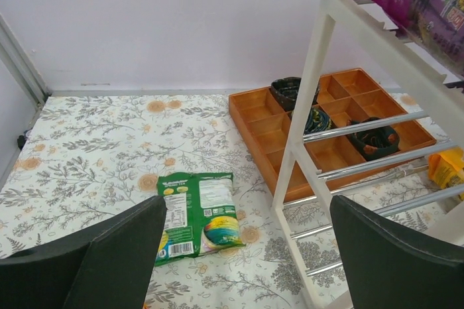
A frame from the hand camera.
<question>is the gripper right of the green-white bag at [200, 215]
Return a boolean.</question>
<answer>True</answer>
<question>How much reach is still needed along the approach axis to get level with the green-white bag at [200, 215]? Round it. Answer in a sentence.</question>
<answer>Looking down the gripper's axis, the fingertips are behind the green-white bag at [200, 215] by 14 centimetres.</answer>
